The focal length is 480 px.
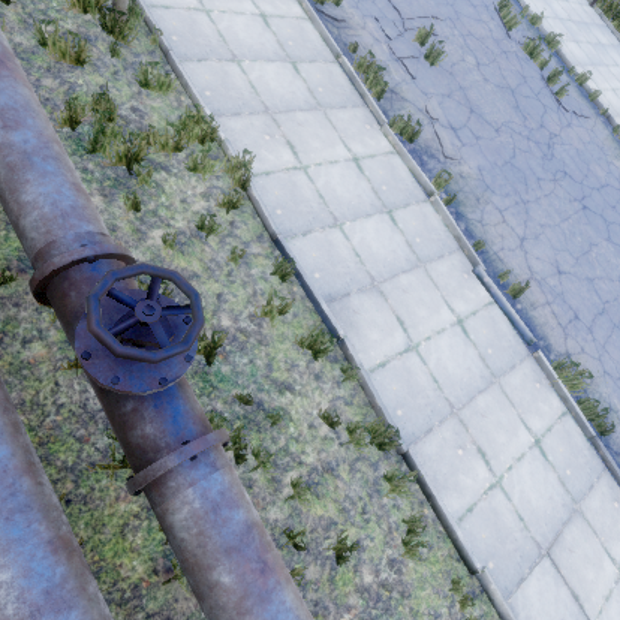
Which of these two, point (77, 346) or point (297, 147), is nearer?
point (77, 346)

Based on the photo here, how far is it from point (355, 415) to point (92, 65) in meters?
5.30

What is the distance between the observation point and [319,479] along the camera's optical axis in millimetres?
4987

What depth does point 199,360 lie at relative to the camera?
16.7 ft

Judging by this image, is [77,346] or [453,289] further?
[453,289]

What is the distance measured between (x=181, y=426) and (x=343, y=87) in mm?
6748

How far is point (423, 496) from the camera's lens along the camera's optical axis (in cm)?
534

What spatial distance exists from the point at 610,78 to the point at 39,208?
17.2 metres

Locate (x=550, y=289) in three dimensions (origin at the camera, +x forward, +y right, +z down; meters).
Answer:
(8.06, 4.31, -0.36)

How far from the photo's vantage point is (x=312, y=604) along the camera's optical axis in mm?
4442

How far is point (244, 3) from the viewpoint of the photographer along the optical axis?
8067 mm

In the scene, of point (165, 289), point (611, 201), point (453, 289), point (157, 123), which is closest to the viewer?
point (165, 289)

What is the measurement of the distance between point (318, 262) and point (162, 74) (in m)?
3.25

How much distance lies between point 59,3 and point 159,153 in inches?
94.4

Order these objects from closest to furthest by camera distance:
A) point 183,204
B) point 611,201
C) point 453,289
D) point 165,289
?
point 165,289
point 183,204
point 453,289
point 611,201

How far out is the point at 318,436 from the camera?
5194mm

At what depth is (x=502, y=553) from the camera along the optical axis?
17.7 feet

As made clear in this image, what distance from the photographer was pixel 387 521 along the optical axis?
505 cm

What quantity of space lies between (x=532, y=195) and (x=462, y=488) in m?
6.37

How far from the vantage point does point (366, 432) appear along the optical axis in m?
5.01

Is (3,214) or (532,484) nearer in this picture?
(3,214)

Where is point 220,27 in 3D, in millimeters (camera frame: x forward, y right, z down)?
(7550, -1304, -4303)

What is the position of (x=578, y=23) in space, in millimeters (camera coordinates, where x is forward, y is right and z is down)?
(15510, 9332, -9934)
